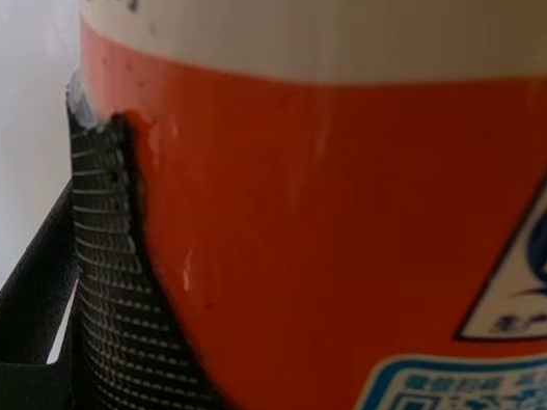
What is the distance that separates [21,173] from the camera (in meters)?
0.374

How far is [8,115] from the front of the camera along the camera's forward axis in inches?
13.85

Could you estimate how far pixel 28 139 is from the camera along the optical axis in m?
0.363

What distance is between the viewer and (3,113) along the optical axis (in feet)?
1.152

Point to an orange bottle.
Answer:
[366, 230]

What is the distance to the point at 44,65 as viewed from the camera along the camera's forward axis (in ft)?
1.119

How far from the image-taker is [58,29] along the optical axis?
1.087 feet
